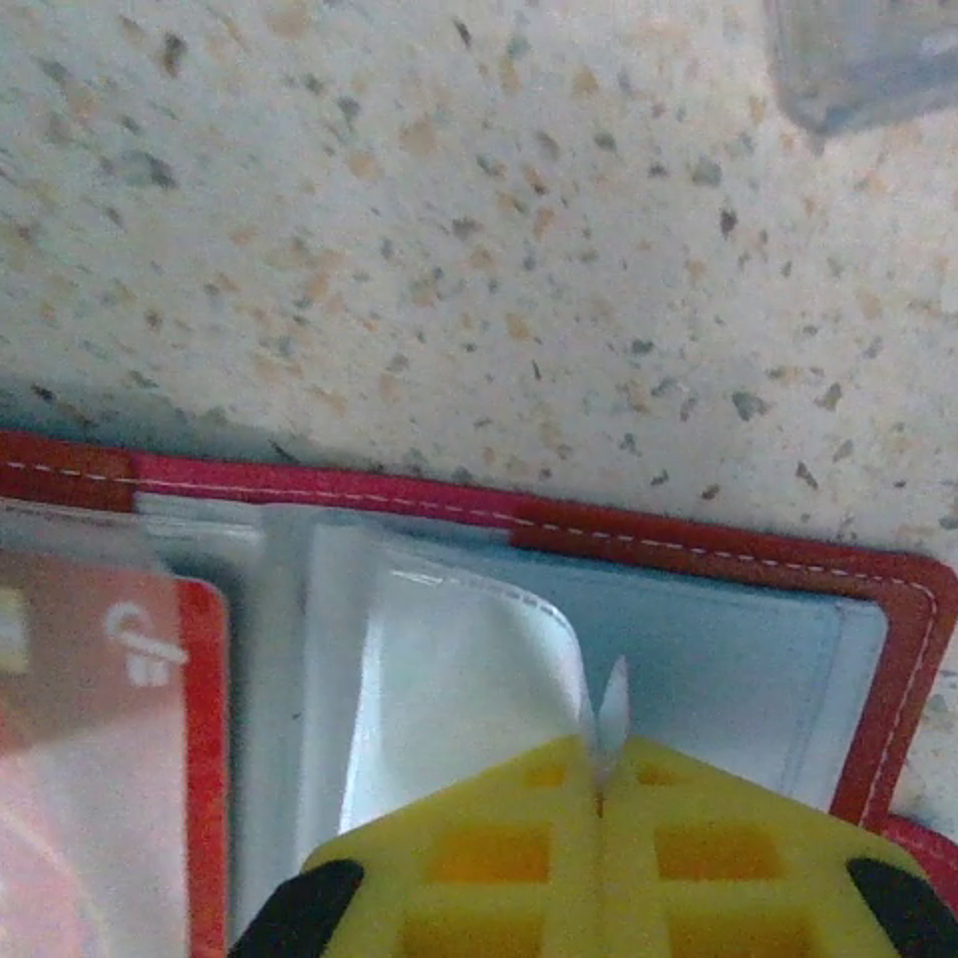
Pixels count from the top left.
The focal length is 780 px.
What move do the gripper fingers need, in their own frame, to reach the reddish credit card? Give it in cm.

5.9 cm left, then 1.3 cm up, then 0.2 cm forward

